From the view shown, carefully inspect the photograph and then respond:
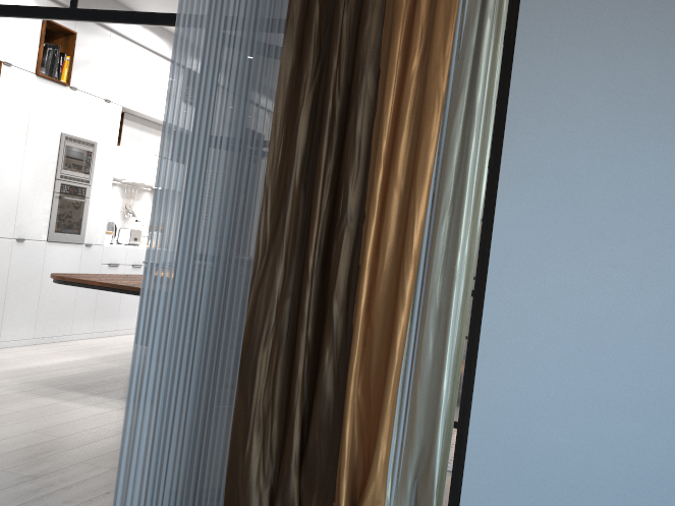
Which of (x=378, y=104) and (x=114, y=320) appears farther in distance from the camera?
(x=114, y=320)

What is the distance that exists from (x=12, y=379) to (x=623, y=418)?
4.71m

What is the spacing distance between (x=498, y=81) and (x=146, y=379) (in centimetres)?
181

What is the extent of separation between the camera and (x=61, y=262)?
856cm

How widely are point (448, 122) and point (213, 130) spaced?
95 centimetres

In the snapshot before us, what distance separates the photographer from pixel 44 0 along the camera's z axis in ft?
13.7

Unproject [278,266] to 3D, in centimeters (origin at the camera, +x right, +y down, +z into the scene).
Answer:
(-22, 5, 338)

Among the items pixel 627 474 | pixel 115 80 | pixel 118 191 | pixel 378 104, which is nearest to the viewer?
pixel 627 474

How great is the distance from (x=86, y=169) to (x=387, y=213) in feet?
19.7

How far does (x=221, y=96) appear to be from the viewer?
3621 mm

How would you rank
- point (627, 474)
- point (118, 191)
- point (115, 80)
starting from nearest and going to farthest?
point (627, 474), point (115, 80), point (118, 191)

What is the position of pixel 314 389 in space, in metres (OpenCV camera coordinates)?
(-0.09, 0.51, 3.41)

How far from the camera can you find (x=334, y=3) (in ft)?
11.1

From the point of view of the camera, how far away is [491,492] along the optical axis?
331 centimetres

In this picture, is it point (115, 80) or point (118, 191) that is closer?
point (115, 80)

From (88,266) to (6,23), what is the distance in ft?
8.50

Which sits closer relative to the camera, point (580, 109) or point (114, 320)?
point (580, 109)

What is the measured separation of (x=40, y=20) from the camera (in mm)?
7784

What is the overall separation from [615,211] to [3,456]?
3125 mm

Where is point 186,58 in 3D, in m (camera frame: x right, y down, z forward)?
(-0.61, -0.79, 3.66)

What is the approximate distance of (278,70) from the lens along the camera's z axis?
11.6 ft

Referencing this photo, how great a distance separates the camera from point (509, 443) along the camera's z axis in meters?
3.30

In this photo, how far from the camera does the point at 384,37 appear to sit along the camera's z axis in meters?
3.41
